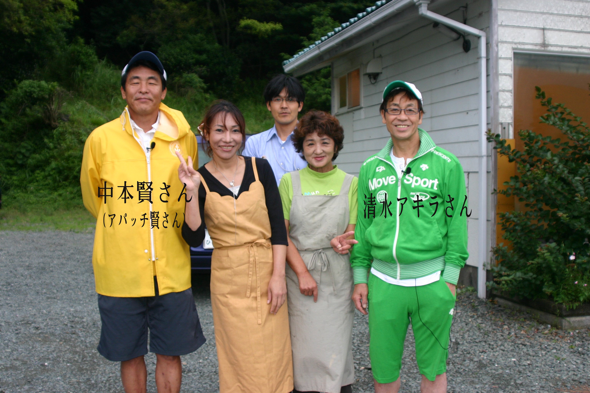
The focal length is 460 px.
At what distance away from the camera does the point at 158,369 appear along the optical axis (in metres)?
2.57

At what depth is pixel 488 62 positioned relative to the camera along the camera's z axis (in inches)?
201

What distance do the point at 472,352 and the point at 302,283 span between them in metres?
2.11

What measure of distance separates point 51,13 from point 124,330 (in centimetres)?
1735

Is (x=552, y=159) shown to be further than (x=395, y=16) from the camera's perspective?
No

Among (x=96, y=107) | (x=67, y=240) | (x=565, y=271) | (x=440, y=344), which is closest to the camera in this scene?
(x=440, y=344)

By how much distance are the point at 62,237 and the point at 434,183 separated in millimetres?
9573

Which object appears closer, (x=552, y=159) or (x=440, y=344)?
(x=440, y=344)

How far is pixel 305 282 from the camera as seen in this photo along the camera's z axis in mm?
2531

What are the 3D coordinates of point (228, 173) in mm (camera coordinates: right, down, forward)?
(-367, -127, 2537)

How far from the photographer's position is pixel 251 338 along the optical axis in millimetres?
2404

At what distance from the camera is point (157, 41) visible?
68.2 feet

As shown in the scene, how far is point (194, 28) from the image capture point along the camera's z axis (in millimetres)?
20719

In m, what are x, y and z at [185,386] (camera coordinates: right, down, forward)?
(-0.78, 1.36, 3.29)

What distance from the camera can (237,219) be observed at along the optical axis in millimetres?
2430

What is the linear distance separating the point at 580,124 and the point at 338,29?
4.20m

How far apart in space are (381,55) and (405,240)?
5.68 m

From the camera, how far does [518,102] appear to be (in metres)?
5.16

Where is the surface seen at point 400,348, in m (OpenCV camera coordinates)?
(0.56, 0.81, 2.46)

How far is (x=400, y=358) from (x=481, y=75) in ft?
12.3

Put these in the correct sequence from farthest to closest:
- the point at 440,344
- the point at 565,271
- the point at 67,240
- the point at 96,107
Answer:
the point at 96,107
the point at 67,240
the point at 565,271
the point at 440,344

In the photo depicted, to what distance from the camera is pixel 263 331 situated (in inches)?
95.6

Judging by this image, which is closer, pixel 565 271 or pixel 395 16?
pixel 565 271
